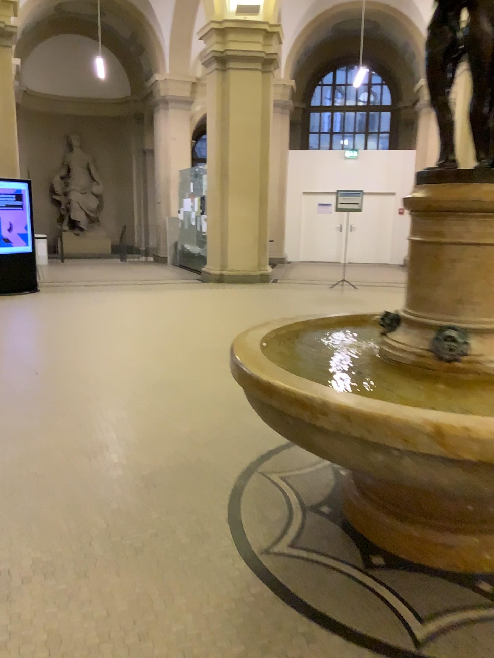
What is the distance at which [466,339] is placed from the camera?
2133 millimetres

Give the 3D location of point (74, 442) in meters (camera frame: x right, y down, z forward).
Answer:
(-1.03, 0.72, 3.29)

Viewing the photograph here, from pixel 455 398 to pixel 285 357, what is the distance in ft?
2.59

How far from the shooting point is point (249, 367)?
2084 millimetres

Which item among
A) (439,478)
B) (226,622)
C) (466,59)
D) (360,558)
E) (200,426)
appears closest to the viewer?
(439,478)

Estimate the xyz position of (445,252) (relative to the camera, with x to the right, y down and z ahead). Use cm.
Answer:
(79, -28, 218)

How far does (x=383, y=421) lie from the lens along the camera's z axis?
1614 millimetres

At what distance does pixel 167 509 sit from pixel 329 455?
3.46 feet

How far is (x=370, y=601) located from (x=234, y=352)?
3.50 feet

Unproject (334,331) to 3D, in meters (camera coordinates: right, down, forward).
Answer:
(0.50, 0.06, 3.07)

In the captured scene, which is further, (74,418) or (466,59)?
(74,418)

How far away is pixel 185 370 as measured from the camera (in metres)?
4.68

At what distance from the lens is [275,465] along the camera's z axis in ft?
9.91

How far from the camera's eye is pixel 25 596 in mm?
1971

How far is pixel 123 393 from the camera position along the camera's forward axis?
412cm

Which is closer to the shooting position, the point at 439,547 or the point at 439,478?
the point at 439,478

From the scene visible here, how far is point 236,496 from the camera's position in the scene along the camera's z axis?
2.38 m

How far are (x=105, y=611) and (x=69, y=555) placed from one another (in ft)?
1.29

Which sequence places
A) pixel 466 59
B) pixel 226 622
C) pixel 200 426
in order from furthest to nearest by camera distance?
pixel 200 426, pixel 466 59, pixel 226 622

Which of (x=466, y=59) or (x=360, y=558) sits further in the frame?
(x=360, y=558)

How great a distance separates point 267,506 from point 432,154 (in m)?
1.73

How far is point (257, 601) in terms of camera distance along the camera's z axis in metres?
1.96

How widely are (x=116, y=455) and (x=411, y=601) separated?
5.84 feet
